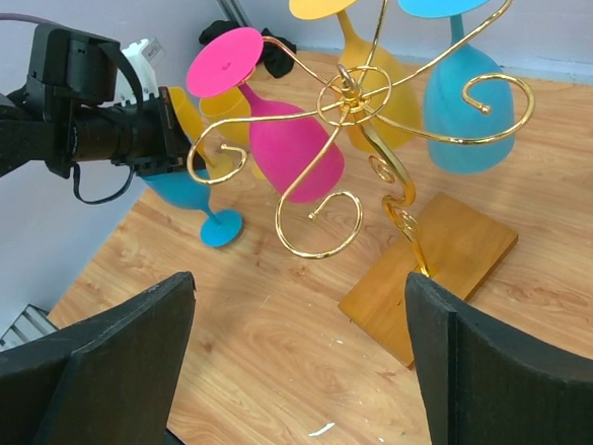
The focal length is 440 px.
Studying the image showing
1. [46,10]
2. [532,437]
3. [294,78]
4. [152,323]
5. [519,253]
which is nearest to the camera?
[532,437]

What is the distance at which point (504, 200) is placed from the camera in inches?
22.34

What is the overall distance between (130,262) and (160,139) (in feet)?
1.132

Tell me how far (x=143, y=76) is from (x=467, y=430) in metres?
0.509

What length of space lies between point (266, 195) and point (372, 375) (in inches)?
13.80

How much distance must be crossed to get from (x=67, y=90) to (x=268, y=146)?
19.2 centimetres

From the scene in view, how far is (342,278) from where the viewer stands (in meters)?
0.602

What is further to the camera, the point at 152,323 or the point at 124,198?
the point at 124,198

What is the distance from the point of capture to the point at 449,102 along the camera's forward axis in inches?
13.87

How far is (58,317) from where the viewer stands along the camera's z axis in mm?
781

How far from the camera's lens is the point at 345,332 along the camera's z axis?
56.0cm

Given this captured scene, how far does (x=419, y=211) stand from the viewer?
0.608m

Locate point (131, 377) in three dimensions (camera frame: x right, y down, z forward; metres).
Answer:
(-0.037, 0.035, 0.100)

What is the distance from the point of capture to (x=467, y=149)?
0.373m

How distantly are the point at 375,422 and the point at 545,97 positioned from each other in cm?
51.5

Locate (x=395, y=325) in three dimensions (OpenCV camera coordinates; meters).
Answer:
(0.120, 0.125, 0.520)

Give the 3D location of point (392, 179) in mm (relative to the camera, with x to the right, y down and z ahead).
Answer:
(85, -37, 382)

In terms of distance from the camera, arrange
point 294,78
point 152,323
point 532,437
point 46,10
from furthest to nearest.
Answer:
point 294,78
point 46,10
point 152,323
point 532,437

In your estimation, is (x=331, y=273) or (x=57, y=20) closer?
(x=331, y=273)

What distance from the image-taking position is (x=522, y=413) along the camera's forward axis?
6.4cm

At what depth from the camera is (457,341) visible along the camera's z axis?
9.3 centimetres

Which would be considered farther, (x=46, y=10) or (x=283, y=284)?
(x=46, y=10)

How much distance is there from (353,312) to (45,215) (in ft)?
1.942
